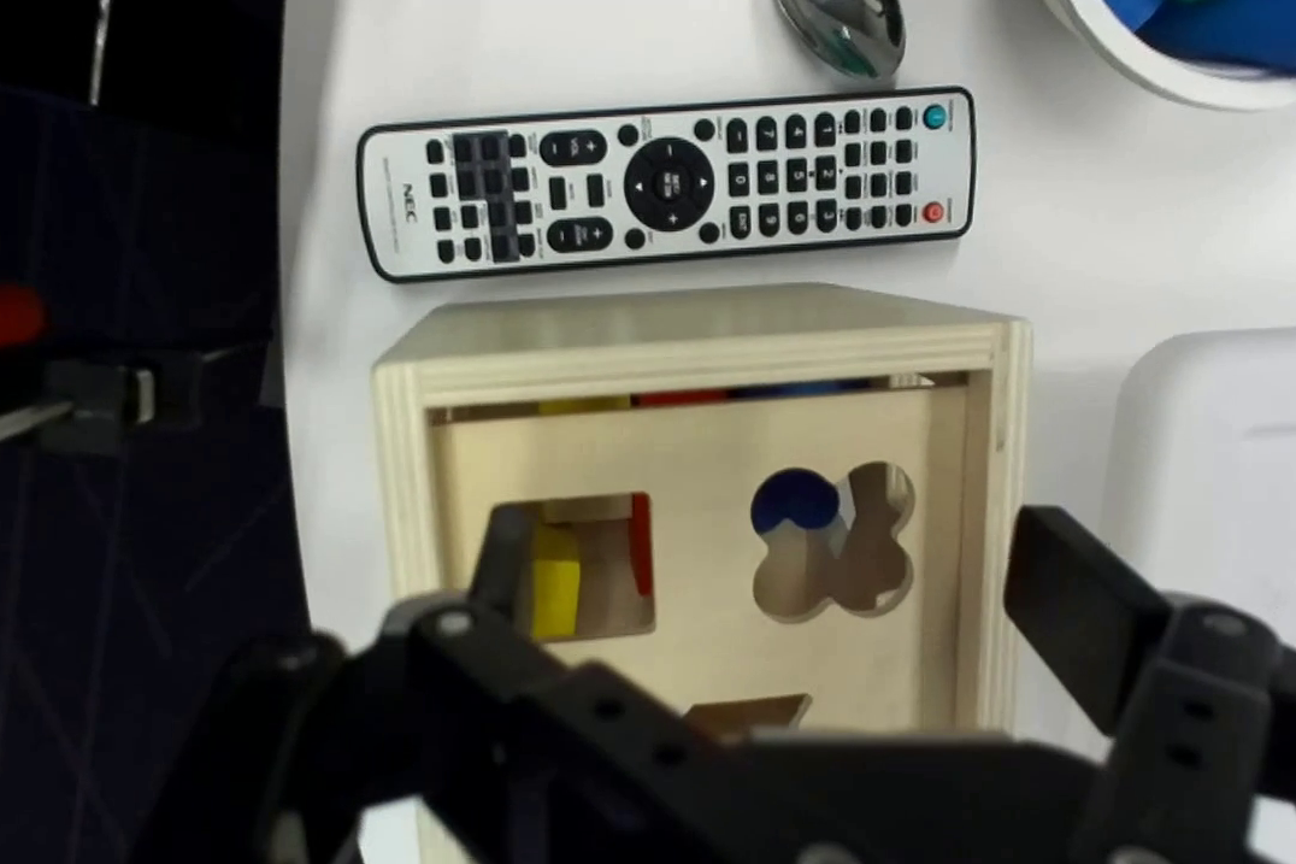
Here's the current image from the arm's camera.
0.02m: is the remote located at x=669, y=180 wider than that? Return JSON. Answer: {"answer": true}
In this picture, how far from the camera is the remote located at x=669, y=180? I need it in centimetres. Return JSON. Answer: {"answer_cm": 28.2}
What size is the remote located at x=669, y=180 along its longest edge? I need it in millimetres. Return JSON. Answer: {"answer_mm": 202}
